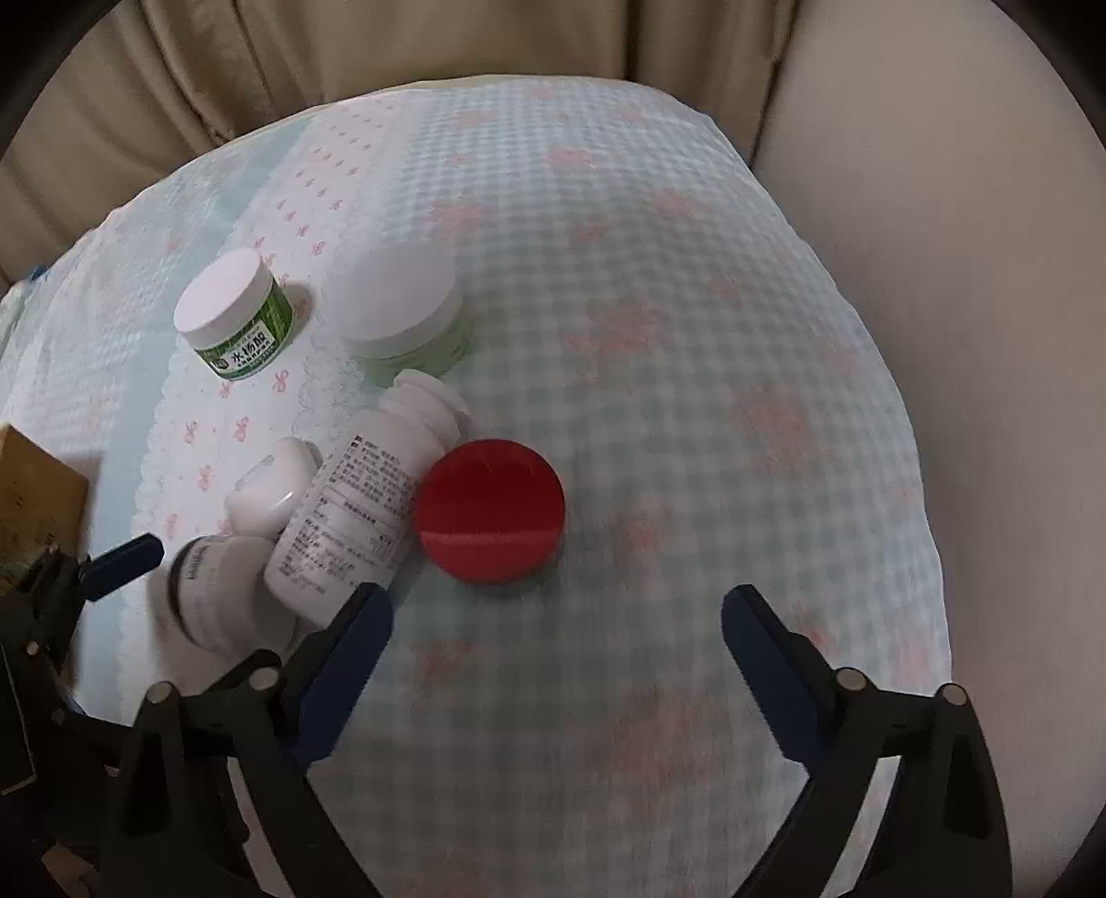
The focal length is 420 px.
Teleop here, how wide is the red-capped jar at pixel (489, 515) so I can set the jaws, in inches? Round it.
Just about 2 inches.
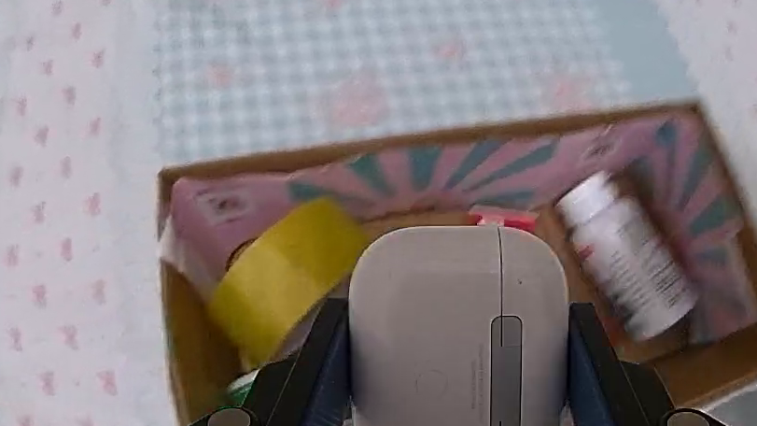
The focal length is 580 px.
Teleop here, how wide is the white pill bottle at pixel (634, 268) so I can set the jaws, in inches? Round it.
Just about 2 inches.
